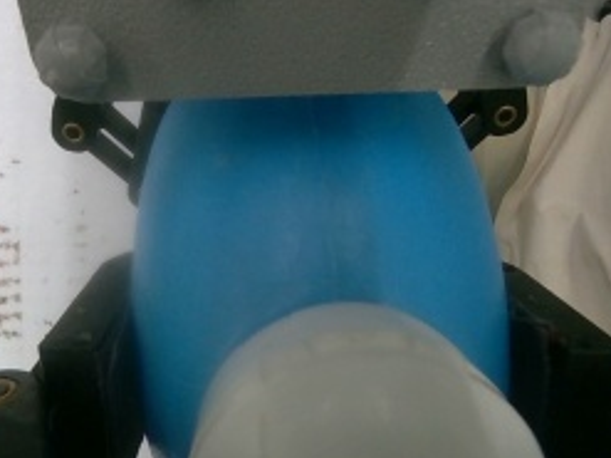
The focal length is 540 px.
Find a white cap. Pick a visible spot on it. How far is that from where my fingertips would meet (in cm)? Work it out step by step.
Where the fingertips would meet: pixel (298, 288), depth ≈ 11.4 cm
White cap: pixel (367, 449), depth ≈ 5.3 cm
Ahead = object depth - fingertip depth = 5.3 - 11.4 = -6.1 cm
Right of the fingertips ≈ 0.2 cm
Down from the fingertips ≈ 1.2 cm
Total distance = √(ahead² + right² + down²) = √((-6.1)² + 0.2² + 1.2²) = 6.2 cm
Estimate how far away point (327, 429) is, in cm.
5.4
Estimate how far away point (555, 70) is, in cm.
6.0
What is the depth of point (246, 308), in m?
0.074
